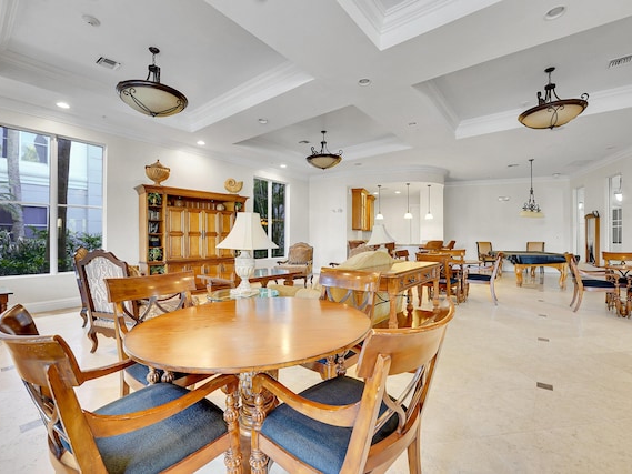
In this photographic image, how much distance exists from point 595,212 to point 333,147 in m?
6.63

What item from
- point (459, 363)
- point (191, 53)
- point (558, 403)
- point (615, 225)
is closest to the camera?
point (558, 403)

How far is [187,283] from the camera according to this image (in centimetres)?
201

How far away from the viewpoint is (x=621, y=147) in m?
6.02

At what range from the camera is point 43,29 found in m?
3.12

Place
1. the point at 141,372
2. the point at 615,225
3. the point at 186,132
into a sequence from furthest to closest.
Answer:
the point at 615,225 > the point at 186,132 > the point at 141,372

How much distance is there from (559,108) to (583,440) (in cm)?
327

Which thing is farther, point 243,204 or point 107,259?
point 243,204

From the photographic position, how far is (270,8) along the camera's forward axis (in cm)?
240

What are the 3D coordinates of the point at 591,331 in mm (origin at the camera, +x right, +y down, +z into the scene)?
(3282, 1123, 3570)

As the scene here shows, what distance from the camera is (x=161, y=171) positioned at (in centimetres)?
531

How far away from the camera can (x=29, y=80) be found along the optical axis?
381 cm

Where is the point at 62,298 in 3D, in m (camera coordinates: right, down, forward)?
(-3.84, 0.93, 4.69)

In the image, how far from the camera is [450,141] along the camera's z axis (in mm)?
5784

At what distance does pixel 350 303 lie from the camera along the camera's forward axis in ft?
8.57

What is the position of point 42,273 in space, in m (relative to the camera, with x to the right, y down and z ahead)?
(-4.05, 0.54, 4.59)

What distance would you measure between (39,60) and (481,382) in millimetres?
5771

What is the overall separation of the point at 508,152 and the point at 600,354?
195 inches

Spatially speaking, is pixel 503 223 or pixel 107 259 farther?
pixel 503 223

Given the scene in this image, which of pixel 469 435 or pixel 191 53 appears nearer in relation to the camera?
pixel 469 435

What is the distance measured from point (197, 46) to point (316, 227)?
608 centimetres

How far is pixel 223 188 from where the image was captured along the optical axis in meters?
6.85

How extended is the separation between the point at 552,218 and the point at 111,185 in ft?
37.2
